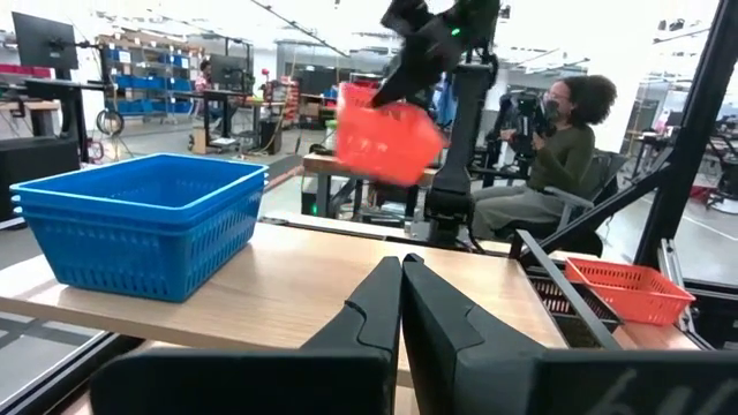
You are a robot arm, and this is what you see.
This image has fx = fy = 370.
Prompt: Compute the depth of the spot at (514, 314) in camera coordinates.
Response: 28.0 centimetres

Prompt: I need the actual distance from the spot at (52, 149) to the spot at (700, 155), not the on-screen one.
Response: 354.0 centimetres

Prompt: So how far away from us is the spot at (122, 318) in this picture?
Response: 23.1 centimetres

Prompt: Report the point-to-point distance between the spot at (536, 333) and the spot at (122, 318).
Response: 27.2 centimetres

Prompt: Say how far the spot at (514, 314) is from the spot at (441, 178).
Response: 43.0 centimetres

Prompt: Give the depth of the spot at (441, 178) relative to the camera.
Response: 68.7 centimetres

